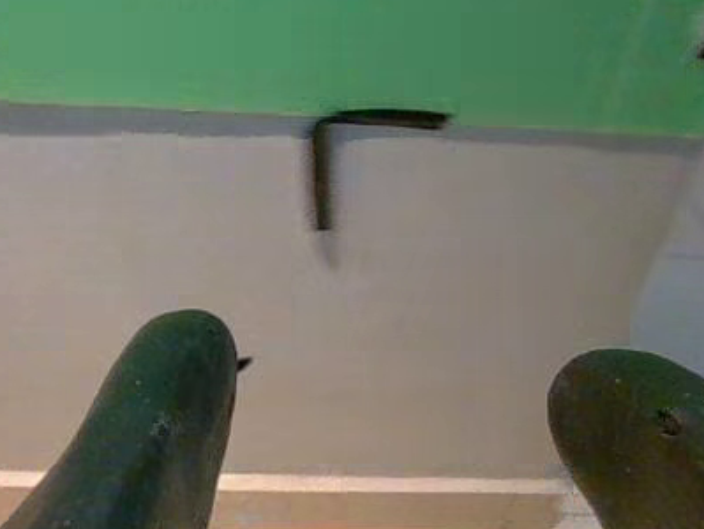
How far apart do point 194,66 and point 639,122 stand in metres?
0.314

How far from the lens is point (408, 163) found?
0.536 metres

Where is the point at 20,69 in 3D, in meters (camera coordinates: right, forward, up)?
(-0.221, 0.480, 0.129)

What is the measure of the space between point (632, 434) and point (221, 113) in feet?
1.508

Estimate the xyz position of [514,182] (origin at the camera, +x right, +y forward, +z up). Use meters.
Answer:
(0.123, 0.550, 0.062)

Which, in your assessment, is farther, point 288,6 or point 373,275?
point 373,275

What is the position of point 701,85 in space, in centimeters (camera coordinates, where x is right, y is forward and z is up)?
(24.0, 49.9, 12.2)

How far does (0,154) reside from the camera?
1.714 feet

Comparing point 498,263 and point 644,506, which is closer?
point 644,506

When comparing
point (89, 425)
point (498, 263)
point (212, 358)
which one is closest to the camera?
point (89, 425)

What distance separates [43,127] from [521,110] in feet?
1.111

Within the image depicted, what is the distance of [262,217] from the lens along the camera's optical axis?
0.566 meters

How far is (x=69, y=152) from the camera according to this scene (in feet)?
1.715

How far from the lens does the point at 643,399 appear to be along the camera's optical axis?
81 mm

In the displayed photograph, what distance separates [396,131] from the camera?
0.518 m

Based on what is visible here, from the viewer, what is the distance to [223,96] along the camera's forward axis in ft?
1.630

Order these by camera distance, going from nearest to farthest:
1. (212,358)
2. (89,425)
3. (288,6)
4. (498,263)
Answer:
(89,425), (212,358), (288,6), (498,263)

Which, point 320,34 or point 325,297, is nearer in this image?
point 320,34

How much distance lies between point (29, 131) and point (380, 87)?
25.1cm

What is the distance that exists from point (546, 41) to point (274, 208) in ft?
0.754

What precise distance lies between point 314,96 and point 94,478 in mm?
457

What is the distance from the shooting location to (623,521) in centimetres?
8.3

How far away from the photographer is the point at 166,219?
1.849 feet
